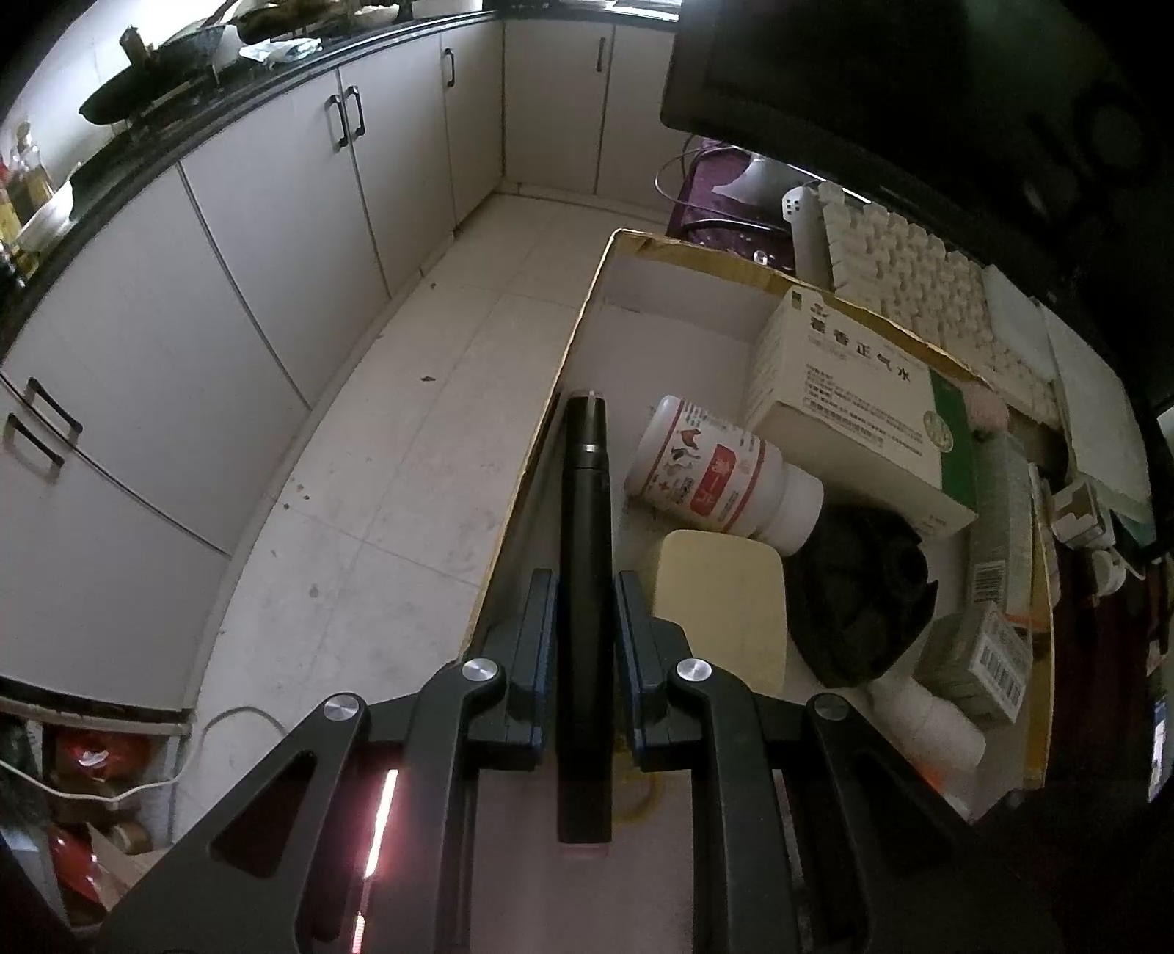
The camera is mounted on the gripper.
Quick one: is the small white bottle seen at (698, 468) under 20 mm wide? Answer yes or no.
No
For this image, determine the depth of the cream keyboard. Use millimetres. Reply in plain English.
Somewhere near 204 mm.
